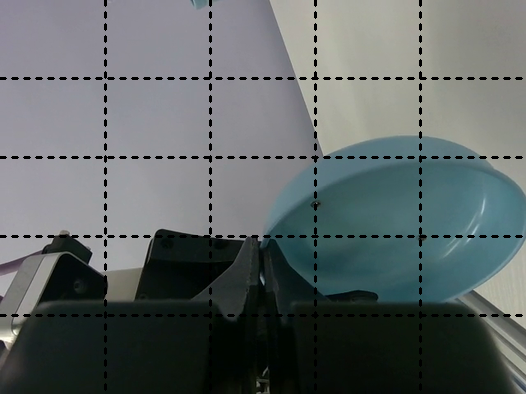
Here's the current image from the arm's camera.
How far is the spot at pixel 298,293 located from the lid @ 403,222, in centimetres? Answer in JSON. {"result_cm": 9.1}
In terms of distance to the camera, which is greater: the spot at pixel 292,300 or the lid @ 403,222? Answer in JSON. {"result": "lid @ 403,222"}
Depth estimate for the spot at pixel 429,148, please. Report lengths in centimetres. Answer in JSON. {"result_cm": 11.8}
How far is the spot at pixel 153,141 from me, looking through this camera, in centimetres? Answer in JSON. {"result_cm": 70.6}
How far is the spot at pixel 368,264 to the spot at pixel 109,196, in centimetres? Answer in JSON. {"result_cm": 69.8}
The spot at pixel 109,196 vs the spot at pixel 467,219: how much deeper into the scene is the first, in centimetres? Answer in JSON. {"result_cm": 58.5}
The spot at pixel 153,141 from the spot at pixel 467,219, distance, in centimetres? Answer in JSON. {"result_cm": 66.9}
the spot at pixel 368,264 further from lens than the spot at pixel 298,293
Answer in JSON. {"result": true}
